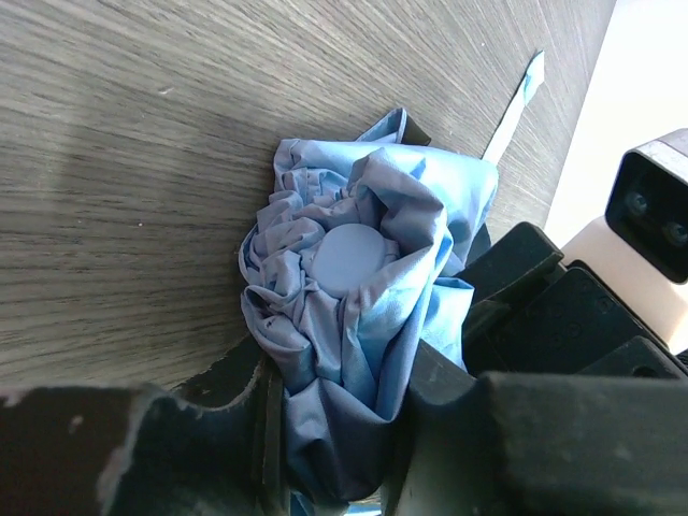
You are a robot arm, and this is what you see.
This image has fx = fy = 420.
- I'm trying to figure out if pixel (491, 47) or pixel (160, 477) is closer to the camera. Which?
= pixel (160, 477)
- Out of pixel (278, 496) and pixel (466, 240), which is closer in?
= pixel (278, 496)
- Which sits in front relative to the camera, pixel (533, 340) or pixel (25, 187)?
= pixel (25, 187)
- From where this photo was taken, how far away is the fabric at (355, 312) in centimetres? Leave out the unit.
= 9.6
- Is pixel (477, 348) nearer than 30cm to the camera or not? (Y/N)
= Y
